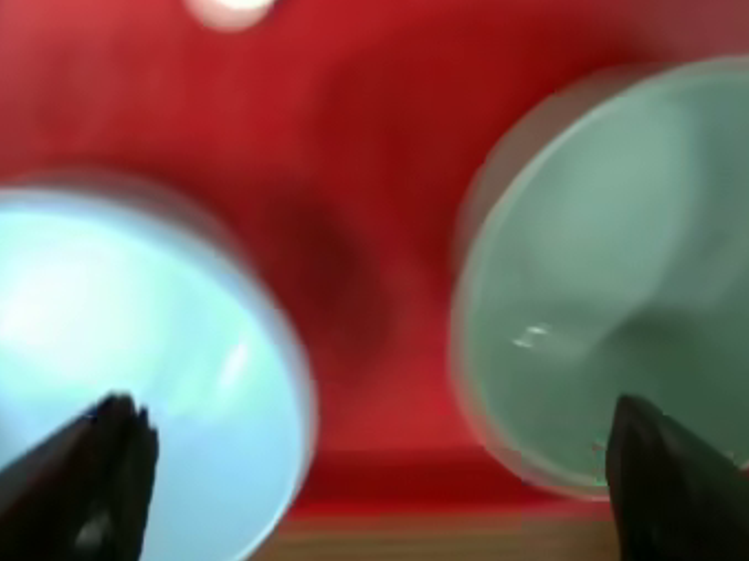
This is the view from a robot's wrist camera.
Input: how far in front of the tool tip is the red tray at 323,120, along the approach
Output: 107 mm or so.
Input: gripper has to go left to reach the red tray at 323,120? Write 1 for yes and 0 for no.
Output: 1
